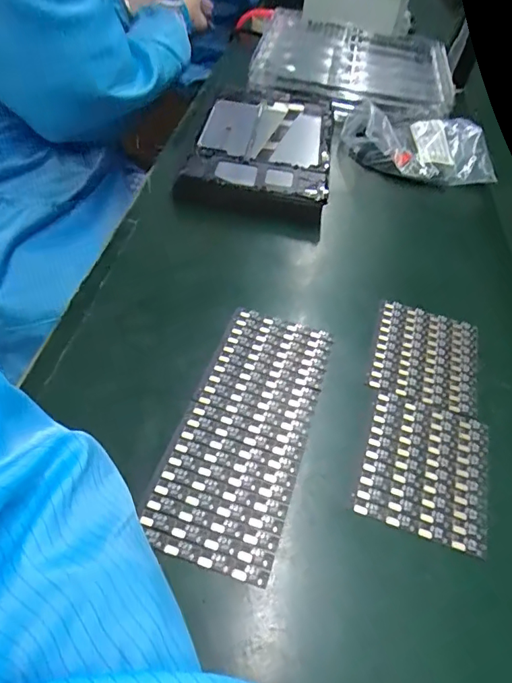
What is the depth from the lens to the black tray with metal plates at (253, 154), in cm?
60.3
